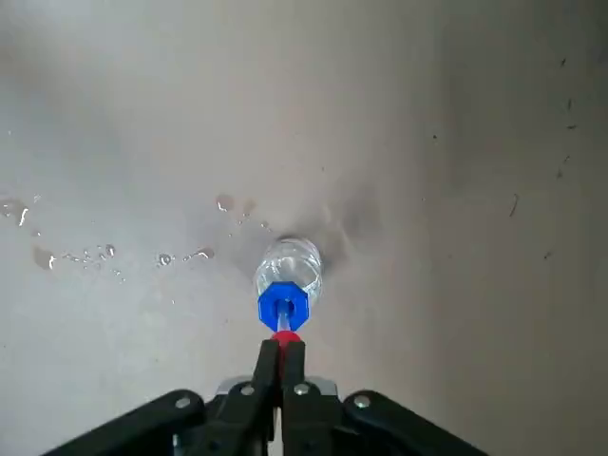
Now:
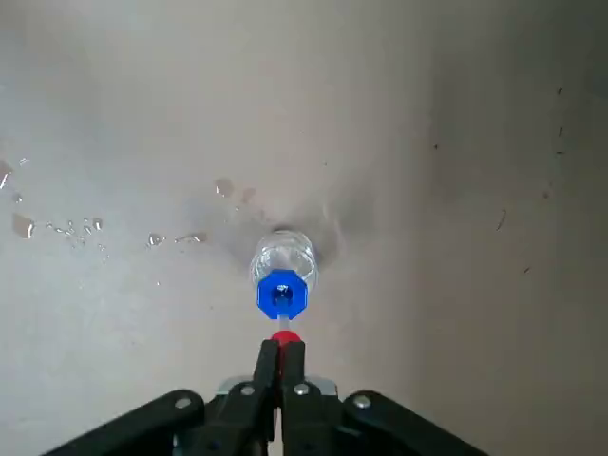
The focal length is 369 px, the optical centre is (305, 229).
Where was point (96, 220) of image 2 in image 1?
[109, 247]
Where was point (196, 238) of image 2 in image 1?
[204, 255]
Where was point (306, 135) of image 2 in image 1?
[299, 141]
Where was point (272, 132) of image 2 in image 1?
[265, 142]
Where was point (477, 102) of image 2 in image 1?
[474, 85]
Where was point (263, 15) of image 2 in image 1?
[244, 27]
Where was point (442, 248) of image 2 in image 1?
[453, 241]
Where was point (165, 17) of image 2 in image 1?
[150, 43]
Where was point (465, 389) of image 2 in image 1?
[494, 385]
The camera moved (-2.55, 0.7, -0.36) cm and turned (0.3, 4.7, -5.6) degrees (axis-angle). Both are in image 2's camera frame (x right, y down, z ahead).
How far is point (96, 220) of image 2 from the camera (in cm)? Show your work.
Match in image 1: (109, 247)
Lens distortion: small
Without the rotation = (109, 247) rotated by (-0.3, -4.7, 5.6) degrees = (67, 228)
Disparity in x = 67 - 96 = -29 px
Pixels from centre = 67 - 305 = -238 px
Depth = (focal length * move right - pixels from centre * move ahead) / disparity = (369 * (-2.55) - (-238) * (-0.36)) / (-29) = (-940.95 - 85.68) / (-29) = -1026.63 / (-29) = 35.4 cm
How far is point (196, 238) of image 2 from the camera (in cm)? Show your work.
Match in image 1: (204, 255)
Lens distortion: small
Without the rotation = (204, 255) rotated by (-0.3, -4.7, 5.6) degrees = (168, 246)
Disparity in x = 168 - 196 = -28 px
Pixels from centre = 168 - 305 = -137 px
Depth = (focal length * move right - pixels from centre * move ahead) / disparity = (369 * (-2.55) - (-137) * (-0.36)) / (-28) = (-940.95 - 49.32) / (-28) = -990.27 / (-28) = 35.4 cm
